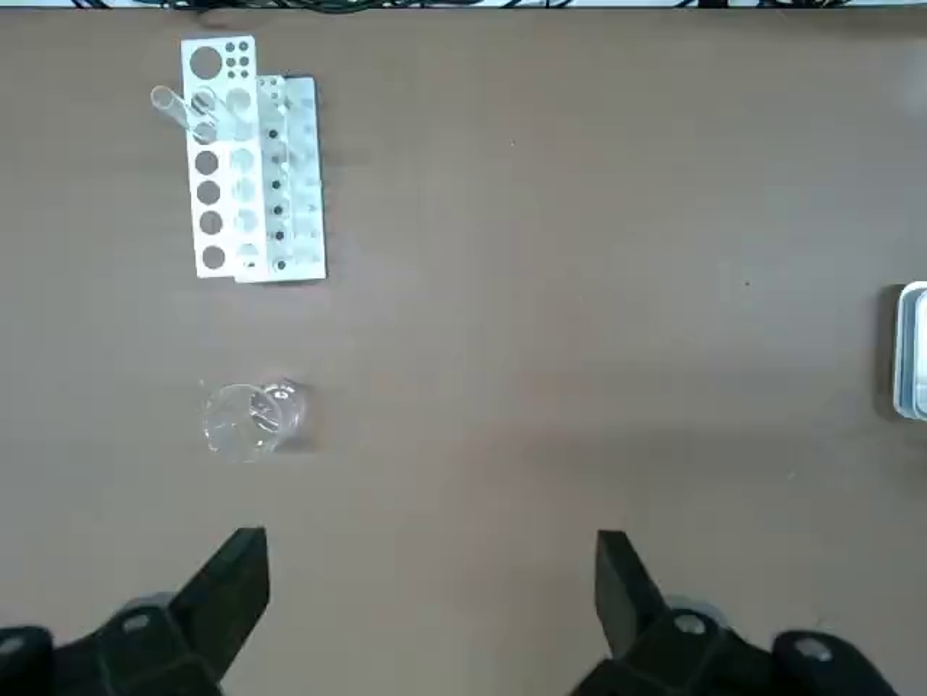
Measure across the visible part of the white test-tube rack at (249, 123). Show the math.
Physical size ~ 13.9 cm
Edge pixels: (189, 163), (319, 154)
Apparent size = sqrt((319 - 189)**2 + (163 - 154)**2) = 130 px
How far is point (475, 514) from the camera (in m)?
0.643
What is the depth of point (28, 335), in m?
0.642
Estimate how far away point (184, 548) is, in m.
0.652
